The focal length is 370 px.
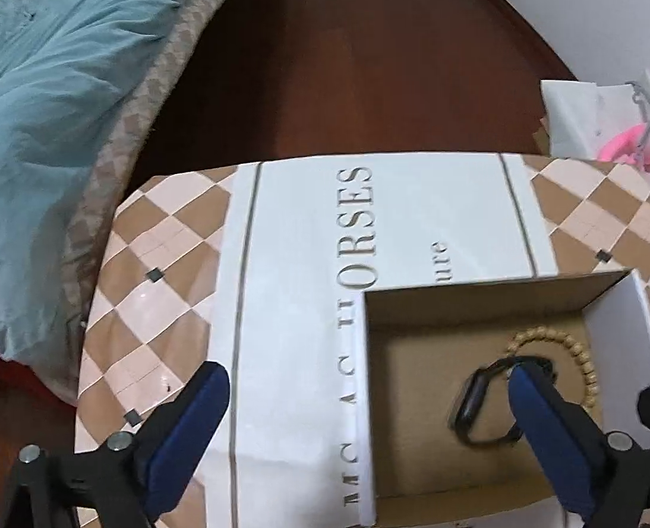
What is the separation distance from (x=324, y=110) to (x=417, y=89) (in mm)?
299

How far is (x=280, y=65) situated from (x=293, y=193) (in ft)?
3.482

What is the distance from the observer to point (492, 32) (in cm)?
116.9

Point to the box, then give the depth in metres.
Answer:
(364, 392), 0.160 metres

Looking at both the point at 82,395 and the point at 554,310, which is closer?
the point at 554,310

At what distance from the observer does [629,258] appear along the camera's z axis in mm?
239

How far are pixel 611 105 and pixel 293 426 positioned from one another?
95.3cm

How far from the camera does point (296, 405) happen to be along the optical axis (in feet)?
0.751

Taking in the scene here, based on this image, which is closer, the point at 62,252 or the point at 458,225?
the point at 458,225

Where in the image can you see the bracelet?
[571, 350]

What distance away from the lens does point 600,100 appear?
63.3 cm

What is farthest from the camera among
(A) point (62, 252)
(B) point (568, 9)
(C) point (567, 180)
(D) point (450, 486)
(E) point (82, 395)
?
(B) point (568, 9)

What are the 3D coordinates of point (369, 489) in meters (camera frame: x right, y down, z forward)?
(0.017, 0.101, 0.140)

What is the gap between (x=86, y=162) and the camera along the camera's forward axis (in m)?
0.348

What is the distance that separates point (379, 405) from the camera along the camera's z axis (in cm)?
22.1

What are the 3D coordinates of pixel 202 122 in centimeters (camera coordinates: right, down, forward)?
(-39.5, -44.0, 104.6)

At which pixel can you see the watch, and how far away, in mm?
(475, 406), 183 mm

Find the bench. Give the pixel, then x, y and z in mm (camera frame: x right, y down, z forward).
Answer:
(167, 273), at (-132, 8, 287)

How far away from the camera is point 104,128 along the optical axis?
37.7cm

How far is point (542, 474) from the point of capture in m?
0.178

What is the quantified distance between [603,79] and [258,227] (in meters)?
1.105
